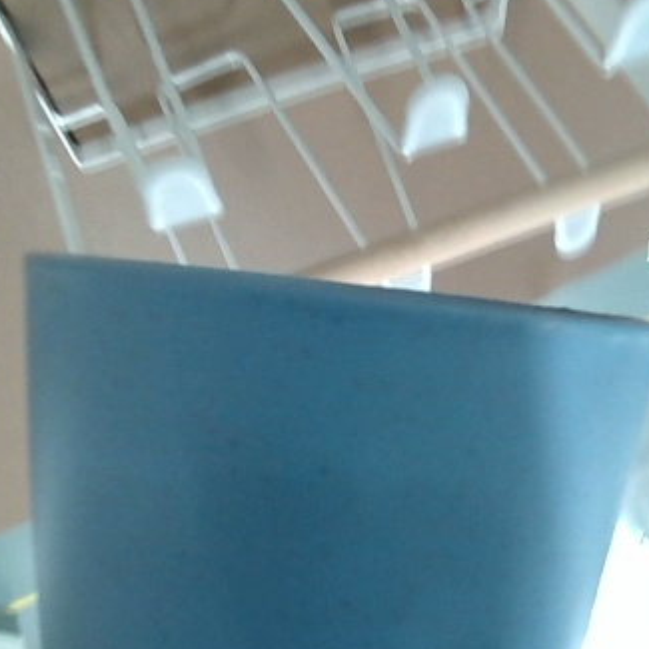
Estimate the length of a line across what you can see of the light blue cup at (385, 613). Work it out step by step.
Physical size: about 6.5 cm
Opposite edges: (37, 579), (583, 633)
Size in pixels = sqrt((583 - 37)^2 + (633 - 579)^2) = 549 px
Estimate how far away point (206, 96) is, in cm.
37.3
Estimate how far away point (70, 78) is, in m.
0.341
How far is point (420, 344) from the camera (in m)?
0.074
